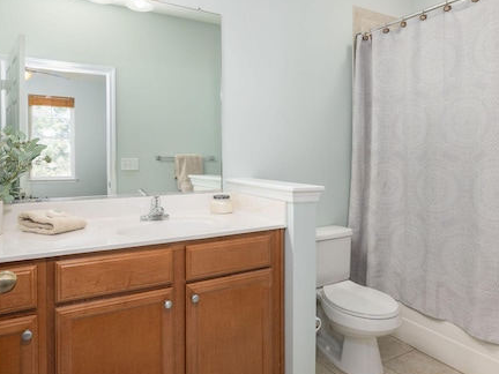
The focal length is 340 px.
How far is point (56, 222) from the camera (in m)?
1.382
